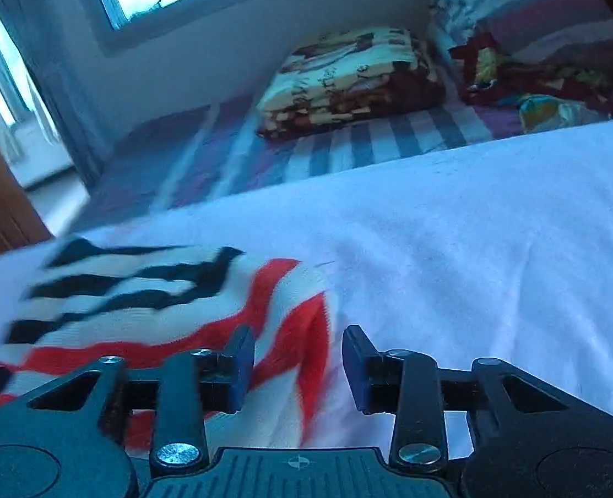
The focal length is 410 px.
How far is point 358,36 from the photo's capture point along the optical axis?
120.4cm

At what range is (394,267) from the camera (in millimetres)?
213

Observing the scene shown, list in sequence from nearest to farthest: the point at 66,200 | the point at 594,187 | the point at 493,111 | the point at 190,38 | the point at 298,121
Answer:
the point at 594,187
the point at 493,111
the point at 298,121
the point at 190,38
the point at 66,200

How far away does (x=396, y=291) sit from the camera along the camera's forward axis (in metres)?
0.201

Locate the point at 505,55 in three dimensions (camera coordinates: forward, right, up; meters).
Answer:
(0.860, 0.506, 0.484)

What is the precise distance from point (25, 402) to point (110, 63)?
183.8 centimetres

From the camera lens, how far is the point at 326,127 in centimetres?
102.4

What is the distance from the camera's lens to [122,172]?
129.5 centimetres

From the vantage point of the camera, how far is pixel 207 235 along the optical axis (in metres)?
0.287

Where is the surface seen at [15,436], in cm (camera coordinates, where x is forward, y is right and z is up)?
(5.1, -4.9, -3.3)

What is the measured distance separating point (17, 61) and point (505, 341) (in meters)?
4.133

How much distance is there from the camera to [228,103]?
1524mm

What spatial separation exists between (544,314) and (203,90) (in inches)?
65.29

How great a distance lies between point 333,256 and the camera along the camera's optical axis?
0.233 metres

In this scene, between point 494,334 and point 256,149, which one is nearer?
point 494,334

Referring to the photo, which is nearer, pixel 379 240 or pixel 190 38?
pixel 379 240

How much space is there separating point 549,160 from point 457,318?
148 mm

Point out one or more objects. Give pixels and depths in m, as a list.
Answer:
- striped pillow (525,10): 0.801 m
- folded blanket (348,82): 0.951 m
